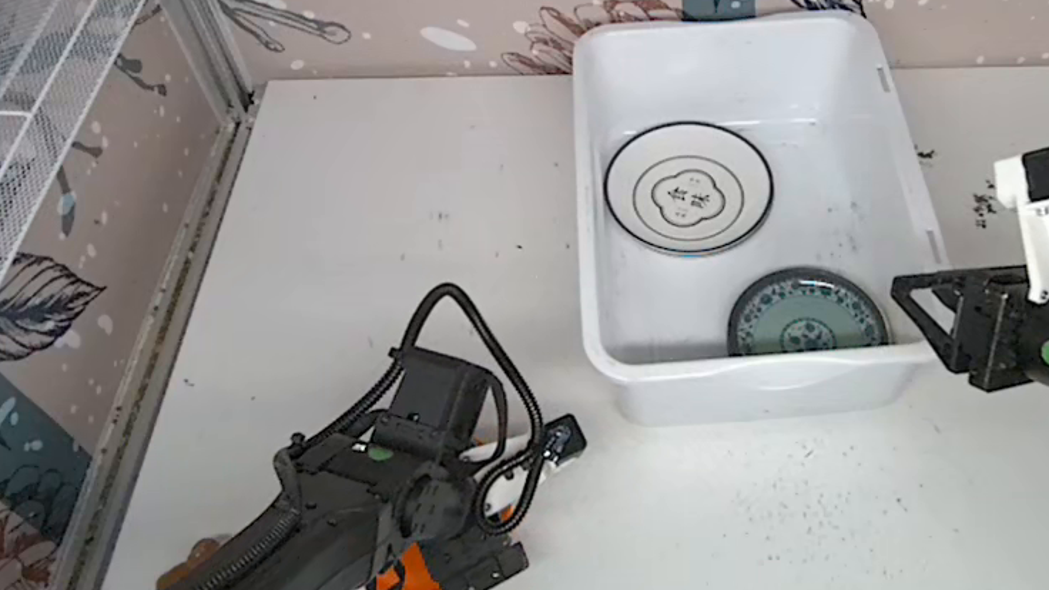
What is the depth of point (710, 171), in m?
1.128
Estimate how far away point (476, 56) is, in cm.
124.8
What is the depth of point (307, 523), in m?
0.567
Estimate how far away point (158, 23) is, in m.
1.131
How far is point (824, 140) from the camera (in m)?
1.176
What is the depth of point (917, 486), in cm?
91.6
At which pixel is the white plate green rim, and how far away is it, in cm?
(676, 187), 111.1 cm
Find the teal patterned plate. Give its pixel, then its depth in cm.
(798, 309), 101.9 cm
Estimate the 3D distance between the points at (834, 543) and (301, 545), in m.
0.491
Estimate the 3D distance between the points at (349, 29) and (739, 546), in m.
0.737
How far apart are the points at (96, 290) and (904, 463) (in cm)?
79.0
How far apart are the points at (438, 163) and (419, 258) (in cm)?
13.7
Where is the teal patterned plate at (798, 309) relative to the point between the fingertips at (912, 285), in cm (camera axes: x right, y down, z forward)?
-4.1, 5.7, 31.1
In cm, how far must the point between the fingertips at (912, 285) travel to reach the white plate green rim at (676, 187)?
43.9
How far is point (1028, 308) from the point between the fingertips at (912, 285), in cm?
10.4
